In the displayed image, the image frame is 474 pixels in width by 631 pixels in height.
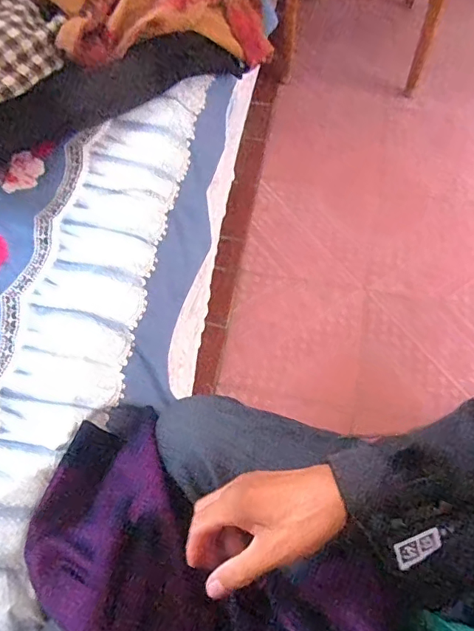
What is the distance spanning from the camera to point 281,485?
390 millimetres

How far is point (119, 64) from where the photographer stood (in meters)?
0.800

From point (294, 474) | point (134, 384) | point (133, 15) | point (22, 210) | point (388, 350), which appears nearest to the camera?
point (294, 474)

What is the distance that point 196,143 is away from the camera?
85.3 centimetres

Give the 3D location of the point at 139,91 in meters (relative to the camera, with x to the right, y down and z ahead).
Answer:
(-0.153, -0.342, 0.828)

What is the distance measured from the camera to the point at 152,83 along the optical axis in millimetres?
837

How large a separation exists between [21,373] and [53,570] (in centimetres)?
24.9

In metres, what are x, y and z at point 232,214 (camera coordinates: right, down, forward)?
(-0.015, -0.253, 1.352)

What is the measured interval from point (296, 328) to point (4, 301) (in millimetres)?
694

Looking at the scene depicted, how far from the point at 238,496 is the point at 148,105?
66.3 cm

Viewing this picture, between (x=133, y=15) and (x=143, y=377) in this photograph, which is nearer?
(x=143, y=377)

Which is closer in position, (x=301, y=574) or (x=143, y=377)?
(x=301, y=574)

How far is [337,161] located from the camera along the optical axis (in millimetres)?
1446

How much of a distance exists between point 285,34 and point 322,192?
47.4 cm

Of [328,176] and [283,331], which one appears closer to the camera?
[283,331]

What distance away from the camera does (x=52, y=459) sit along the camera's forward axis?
1.837 feet

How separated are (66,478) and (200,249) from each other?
0.434 meters

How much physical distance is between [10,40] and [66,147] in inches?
5.70

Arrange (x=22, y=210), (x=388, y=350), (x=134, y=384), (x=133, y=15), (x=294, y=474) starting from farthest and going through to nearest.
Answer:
(x=388, y=350)
(x=133, y=15)
(x=22, y=210)
(x=134, y=384)
(x=294, y=474)

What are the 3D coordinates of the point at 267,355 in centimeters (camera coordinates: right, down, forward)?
(6.8, 9.4, 117.5)

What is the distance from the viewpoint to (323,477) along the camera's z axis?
394 millimetres

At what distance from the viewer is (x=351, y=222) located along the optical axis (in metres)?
1.370

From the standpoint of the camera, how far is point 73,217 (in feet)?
2.406
